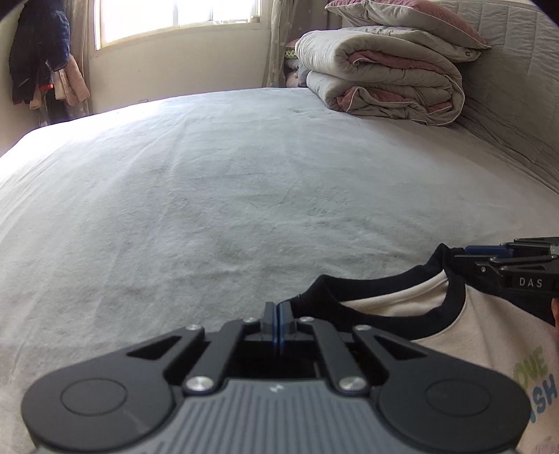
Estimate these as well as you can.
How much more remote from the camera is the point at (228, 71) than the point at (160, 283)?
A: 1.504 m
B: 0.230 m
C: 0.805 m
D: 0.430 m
A
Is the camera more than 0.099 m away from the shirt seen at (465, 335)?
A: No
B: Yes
B
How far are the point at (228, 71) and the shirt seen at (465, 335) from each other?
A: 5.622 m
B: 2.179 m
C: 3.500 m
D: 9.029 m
B
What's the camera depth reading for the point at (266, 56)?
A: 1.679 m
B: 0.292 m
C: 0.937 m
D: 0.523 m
A
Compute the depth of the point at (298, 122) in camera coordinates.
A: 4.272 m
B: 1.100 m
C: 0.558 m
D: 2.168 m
C
